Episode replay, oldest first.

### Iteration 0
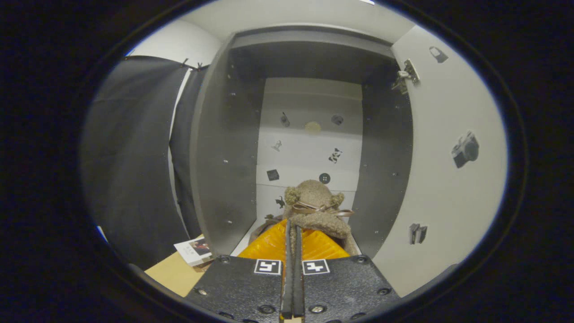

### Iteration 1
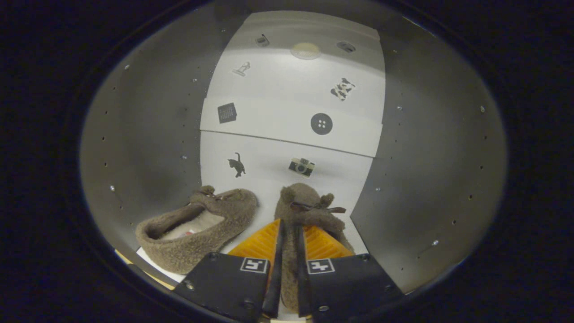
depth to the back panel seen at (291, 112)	23.0 centimeters
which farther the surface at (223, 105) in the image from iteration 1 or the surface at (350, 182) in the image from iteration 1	the surface at (350, 182) in the image from iteration 1
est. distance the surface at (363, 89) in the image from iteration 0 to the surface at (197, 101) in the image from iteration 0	48.6 centimeters
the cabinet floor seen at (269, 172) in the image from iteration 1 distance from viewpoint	27.1 centimeters
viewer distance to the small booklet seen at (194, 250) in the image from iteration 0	40.3 centimeters
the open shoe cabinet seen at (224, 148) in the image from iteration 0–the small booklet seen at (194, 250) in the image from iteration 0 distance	58.0 centimeters
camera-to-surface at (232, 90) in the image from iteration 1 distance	21.7 centimeters
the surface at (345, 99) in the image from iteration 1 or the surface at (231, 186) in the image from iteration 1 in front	the surface at (345, 99) in the image from iteration 1
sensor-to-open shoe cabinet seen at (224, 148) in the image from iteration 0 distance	26.8 centimeters
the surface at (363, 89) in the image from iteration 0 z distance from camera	39.1 centimeters
